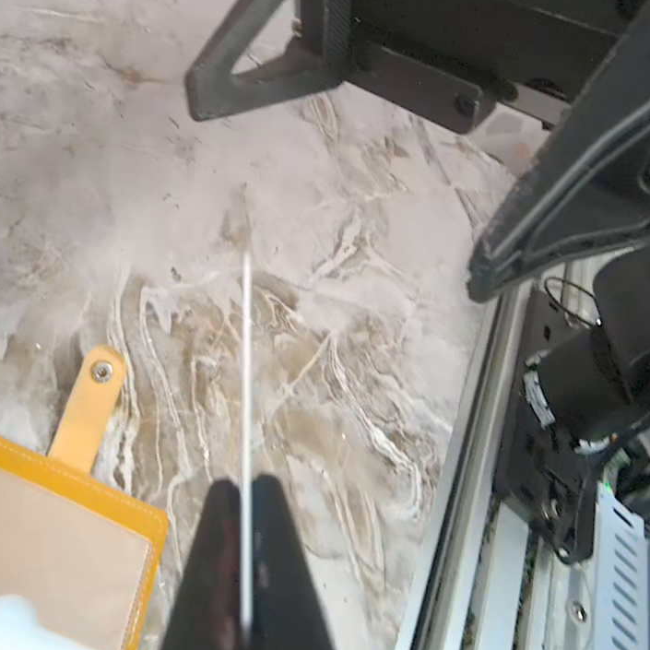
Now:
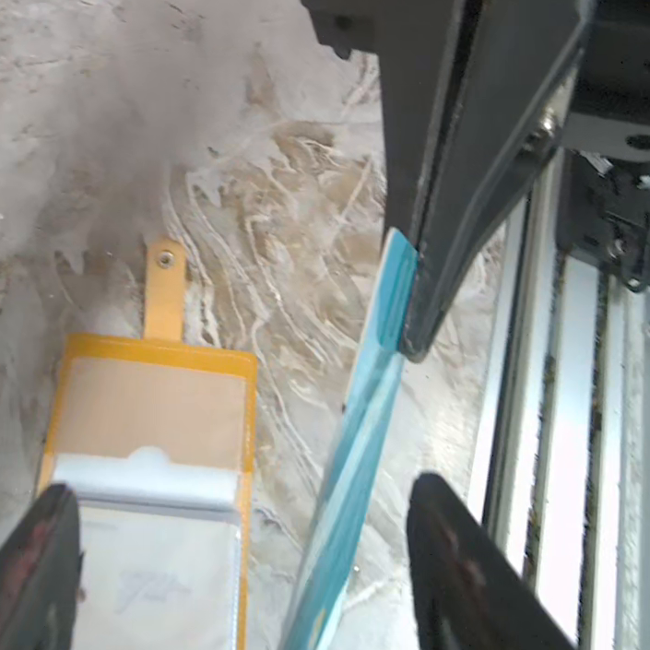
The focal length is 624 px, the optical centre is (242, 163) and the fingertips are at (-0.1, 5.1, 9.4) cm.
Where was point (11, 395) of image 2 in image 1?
out of view
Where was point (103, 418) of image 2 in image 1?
out of view
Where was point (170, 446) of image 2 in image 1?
[42, 603]
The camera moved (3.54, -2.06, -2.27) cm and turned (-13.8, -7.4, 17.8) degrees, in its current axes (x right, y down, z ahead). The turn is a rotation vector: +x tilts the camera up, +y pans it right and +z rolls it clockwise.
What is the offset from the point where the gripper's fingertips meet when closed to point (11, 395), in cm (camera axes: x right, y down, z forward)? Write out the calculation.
Same point in image 1: out of view, so can't triangulate
Depth by eye ≈ 32.5 cm
Right of the camera ≈ -12.0 cm
Down from the camera ≈ 11.2 cm
Offset = (right, down, depth) − fingertips = (-12.0, 11.2, 32.5) − (-0.1, 5.1, 9.4) = (-11.9, 6.1, 23.1) cm
Between the fingers? no
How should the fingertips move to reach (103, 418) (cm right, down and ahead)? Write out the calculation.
Same point in image 1: out of view, so can't triangulate
Depth by eye ≈ 32.0 cm
Right of the camera ≈ -7.1 cm
Down from the camera ≈ 12.1 cm
Offset = (right, down, depth) − fingertips = (-7.1, 12.1, 32.0) − (-0.1, 5.1, 9.4) = (-7.0, 7.0, 22.6) cm
Between the fingers? no
